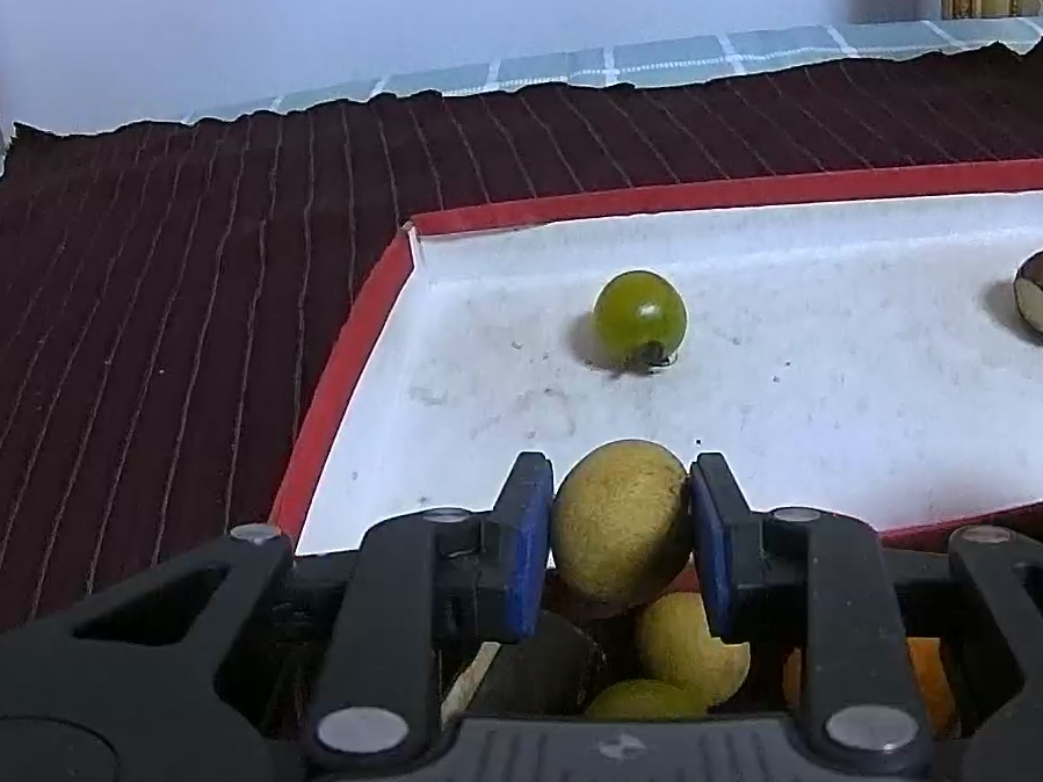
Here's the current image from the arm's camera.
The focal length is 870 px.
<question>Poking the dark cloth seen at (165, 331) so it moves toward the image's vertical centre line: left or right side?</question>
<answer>Left.</answer>
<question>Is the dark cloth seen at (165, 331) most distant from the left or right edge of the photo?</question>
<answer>Right.</answer>
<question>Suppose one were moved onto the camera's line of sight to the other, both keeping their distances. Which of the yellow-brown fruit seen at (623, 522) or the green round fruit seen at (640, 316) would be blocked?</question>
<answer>The green round fruit.</answer>
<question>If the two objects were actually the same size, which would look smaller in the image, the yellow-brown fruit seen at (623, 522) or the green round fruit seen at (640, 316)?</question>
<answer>The green round fruit.</answer>
